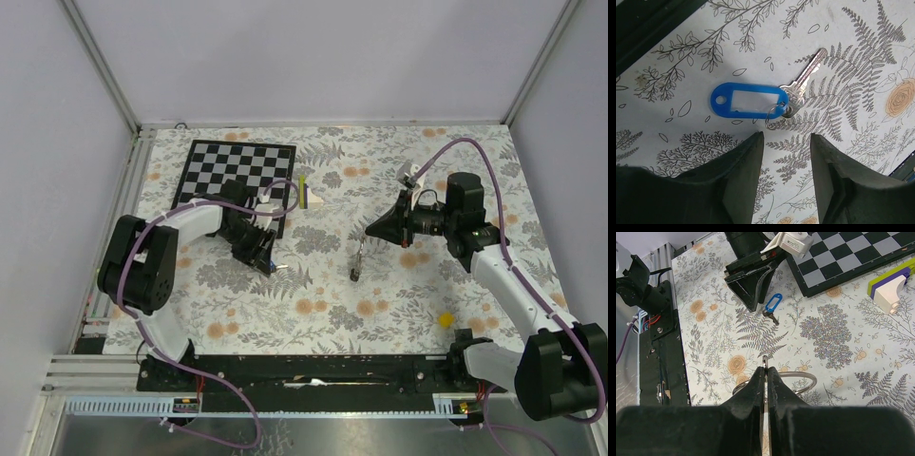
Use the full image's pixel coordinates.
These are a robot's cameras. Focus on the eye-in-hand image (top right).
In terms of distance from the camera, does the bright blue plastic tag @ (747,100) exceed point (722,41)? yes
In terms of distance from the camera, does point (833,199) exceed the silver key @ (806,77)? no
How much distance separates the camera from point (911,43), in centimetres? 16.5 centimetres
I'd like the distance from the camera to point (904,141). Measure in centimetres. 24.1 centimetres
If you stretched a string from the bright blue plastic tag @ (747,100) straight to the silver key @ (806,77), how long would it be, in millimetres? 42 millimetres
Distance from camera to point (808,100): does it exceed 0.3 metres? no
